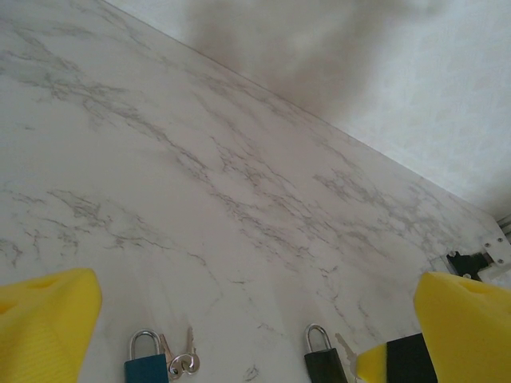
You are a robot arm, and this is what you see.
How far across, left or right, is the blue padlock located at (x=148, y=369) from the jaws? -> 2.6in left
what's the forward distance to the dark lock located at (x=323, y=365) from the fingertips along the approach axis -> around 3.2in
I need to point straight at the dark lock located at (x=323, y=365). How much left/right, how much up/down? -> 2.1in right, 6.8in down
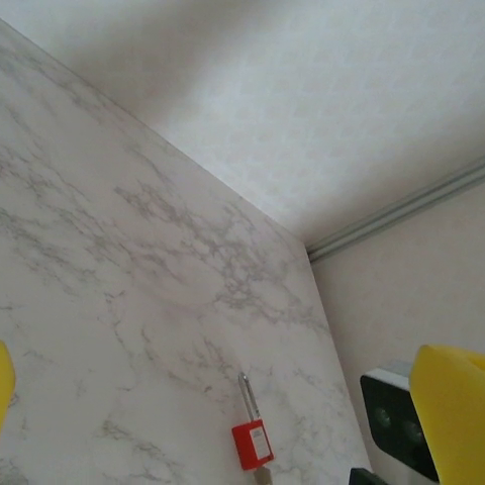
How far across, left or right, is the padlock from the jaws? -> 1.7in right
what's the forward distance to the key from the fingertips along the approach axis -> around 7.3in
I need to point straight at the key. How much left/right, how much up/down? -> 2.3in right, 14.2in down
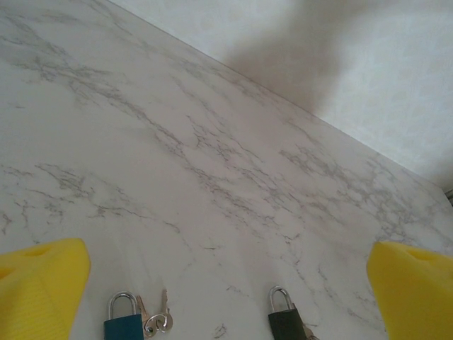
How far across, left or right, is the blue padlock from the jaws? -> 2.7in left
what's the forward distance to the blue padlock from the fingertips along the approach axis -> around 1.5in
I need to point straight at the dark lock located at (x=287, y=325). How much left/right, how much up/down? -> 2.1in right, 6.7in down
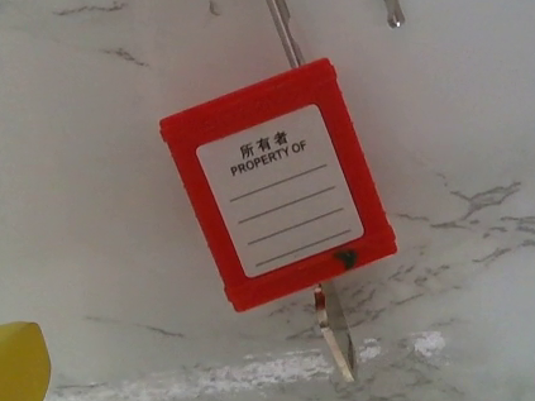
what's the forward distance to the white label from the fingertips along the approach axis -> around 0.9in
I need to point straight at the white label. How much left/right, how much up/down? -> 0.2in left, 1.0in up
